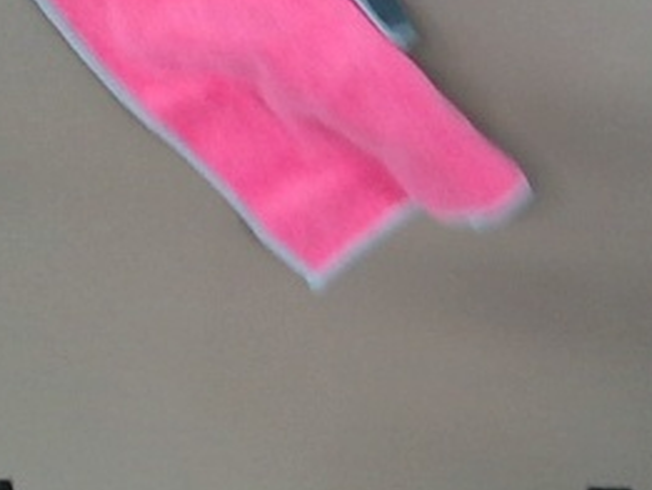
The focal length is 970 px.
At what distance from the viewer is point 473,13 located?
48.5 cm

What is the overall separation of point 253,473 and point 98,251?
0.163 metres

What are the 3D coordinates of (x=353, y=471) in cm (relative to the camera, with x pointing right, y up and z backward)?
(1.7, -13.3, -58.7)

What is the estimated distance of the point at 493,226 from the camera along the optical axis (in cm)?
52.7

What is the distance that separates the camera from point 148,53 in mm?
492

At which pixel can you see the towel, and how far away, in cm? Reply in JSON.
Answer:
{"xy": [263, 81], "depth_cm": 48.9}

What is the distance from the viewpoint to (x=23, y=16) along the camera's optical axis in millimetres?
489

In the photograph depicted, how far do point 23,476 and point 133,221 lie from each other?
177 mm

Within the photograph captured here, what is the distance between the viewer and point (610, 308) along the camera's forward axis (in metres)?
0.545

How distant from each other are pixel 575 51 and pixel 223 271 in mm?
224

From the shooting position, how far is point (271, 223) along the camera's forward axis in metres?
0.527

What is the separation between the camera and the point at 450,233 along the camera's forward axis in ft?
1.739

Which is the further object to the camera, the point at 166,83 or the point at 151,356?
the point at 151,356

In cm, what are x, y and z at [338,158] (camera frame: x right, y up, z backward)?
(0.7, 4.6, -51.4)

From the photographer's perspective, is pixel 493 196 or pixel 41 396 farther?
pixel 41 396

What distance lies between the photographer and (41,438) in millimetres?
581
